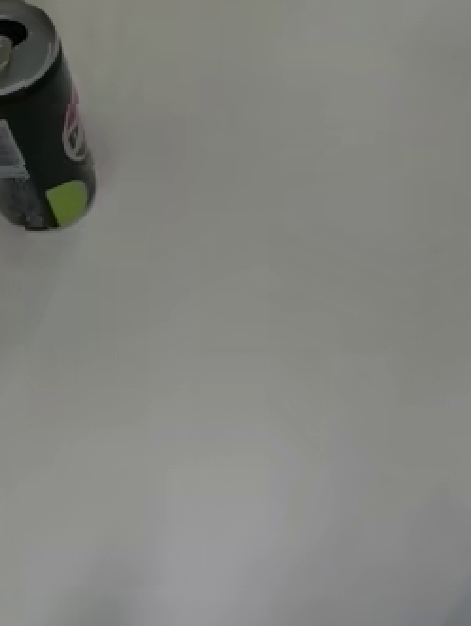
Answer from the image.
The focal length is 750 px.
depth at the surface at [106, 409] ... 32.9 cm
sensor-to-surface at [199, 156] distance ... 38.4 cm
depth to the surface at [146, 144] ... 38.7 cm
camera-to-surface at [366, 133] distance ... 38.9 cm
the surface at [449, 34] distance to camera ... 41.8 cm
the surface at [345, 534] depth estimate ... 30.8 cm
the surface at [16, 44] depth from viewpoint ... 28.9 cm
